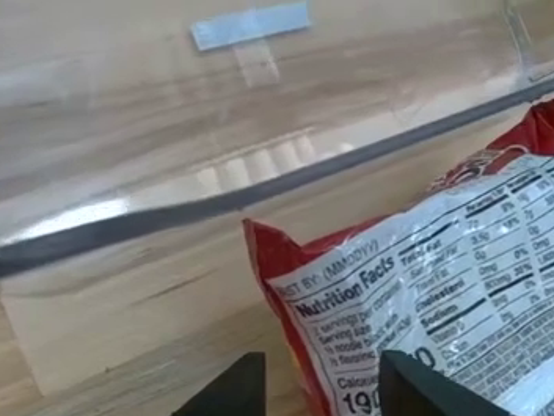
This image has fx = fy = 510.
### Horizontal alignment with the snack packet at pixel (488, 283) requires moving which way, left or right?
right

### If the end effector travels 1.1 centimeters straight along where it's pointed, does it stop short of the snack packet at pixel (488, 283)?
Yep

